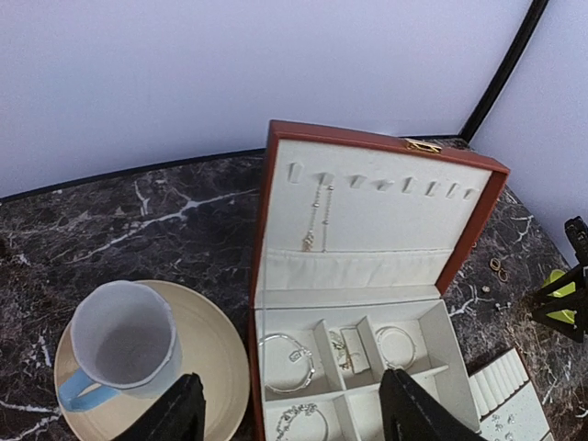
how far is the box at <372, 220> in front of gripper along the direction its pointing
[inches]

7.5 inches

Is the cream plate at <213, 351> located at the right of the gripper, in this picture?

No

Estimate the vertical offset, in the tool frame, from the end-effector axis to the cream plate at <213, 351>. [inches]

6.1 inches down

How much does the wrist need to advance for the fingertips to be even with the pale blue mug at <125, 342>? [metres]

0.127 metres

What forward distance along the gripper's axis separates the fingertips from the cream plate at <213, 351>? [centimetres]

15.7 centimetres

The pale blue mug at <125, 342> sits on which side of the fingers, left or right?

Left

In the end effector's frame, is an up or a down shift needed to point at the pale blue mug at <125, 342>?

Down

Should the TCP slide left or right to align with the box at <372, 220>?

Right

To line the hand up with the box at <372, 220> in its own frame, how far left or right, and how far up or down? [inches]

2.9 inches right, 0.9 inches down

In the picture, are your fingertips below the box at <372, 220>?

Yes

